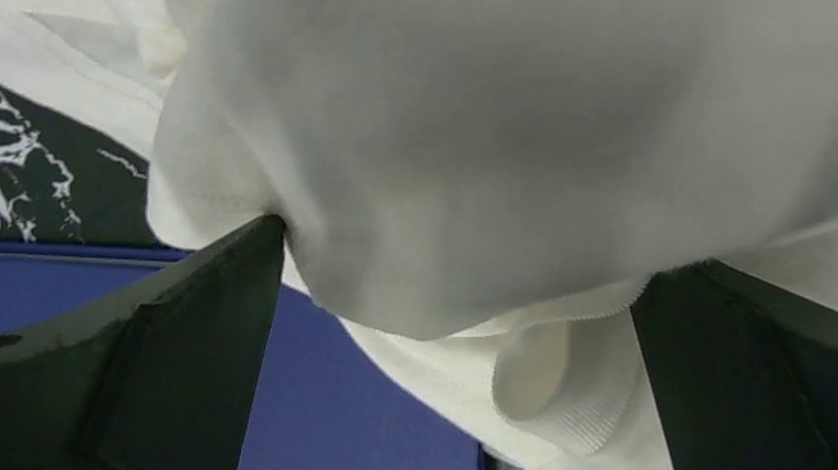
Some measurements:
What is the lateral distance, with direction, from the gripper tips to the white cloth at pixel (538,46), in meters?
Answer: right by 0.018 m
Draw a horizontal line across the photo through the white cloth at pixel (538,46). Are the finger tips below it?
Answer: yes
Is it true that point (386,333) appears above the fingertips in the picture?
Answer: no
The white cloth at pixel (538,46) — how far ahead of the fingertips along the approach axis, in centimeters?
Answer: 0.7 cm
